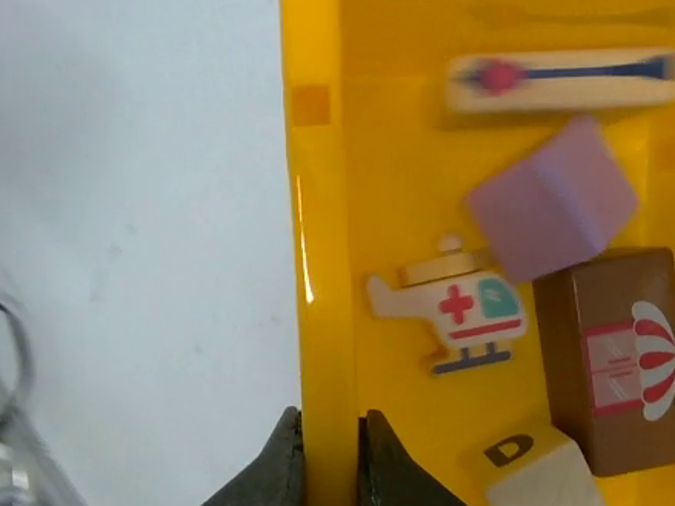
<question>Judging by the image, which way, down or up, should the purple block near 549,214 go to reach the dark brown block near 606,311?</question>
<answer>down</answer>
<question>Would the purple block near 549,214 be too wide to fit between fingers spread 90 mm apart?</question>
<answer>no</answer>
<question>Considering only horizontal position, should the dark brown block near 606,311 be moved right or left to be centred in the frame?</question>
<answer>left</answer>
